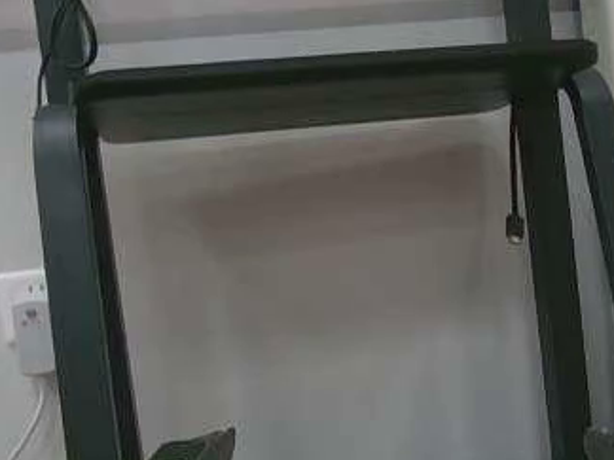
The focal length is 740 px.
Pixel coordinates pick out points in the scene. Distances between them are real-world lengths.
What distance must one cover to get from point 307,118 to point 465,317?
0.35 m

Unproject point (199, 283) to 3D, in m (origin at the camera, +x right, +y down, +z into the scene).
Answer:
(-0.130, 0.067, 0.933)

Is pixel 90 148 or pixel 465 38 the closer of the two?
pixel 90 148

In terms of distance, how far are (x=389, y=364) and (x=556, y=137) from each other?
1.169 ft

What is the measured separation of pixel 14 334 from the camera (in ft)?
2.94

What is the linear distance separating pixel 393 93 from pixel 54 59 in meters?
0.34

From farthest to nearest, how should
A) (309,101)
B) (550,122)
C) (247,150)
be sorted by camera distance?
1. (247,150)
2. (550,122)
3. (309,101)

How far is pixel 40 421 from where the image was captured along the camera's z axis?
0.91 metres

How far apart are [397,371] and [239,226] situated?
27.8 cm

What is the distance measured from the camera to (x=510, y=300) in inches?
38.69

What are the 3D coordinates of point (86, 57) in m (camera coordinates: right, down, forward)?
(-0.220, -0.173, 0.782)

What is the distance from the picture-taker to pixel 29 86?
91.4 cm

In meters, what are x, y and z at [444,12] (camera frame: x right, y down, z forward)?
(0.180, -0.283, 0.971)

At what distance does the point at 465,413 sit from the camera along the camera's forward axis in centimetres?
97.4

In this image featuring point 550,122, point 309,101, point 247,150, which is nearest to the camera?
point 309,101

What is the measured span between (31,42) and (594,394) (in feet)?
2.72

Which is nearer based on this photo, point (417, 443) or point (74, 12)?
point (74, 12)

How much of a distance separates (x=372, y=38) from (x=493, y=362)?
456 mm

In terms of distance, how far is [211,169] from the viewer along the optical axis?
934 mm

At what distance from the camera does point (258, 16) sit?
94.3cm

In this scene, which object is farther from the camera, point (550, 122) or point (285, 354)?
point (285, 354)

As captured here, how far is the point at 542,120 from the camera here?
2.825 feet

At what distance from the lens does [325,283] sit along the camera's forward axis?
95.2 cm
